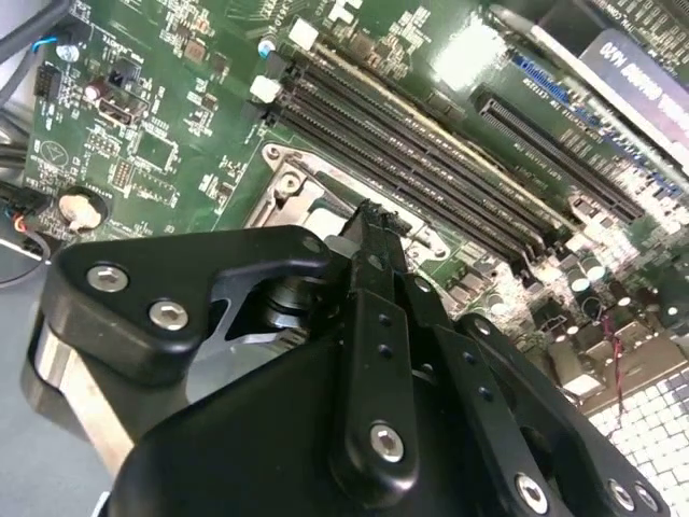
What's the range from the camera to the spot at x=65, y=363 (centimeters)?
Approximately 7.1 cm.
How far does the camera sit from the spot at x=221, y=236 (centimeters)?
Approximately 9.6 cm.
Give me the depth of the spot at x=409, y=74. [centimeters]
Approximately 16.3 cm.
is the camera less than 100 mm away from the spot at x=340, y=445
Yes.
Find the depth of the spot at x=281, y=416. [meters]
Approximately 0.067 m.
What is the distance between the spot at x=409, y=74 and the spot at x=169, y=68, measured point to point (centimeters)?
Approximately 9.4 cm.
